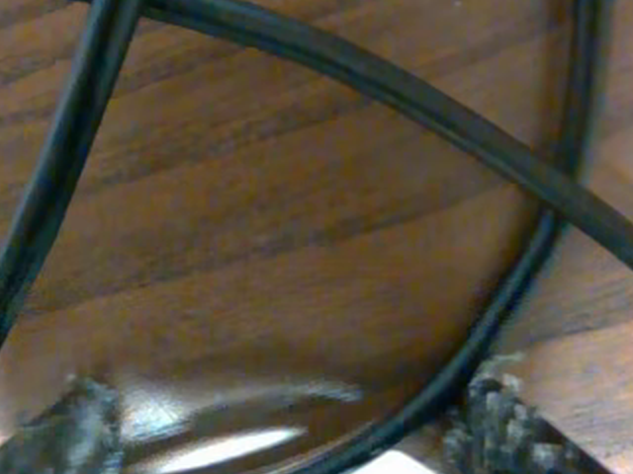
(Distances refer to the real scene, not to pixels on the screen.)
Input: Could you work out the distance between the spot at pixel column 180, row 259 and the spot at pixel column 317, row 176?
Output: approximately 0.022 m
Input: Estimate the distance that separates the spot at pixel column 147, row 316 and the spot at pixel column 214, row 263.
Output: approximately 0.013 m
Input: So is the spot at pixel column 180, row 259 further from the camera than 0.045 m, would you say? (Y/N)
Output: Y
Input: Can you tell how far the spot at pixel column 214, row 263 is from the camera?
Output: approximately 0.090 m
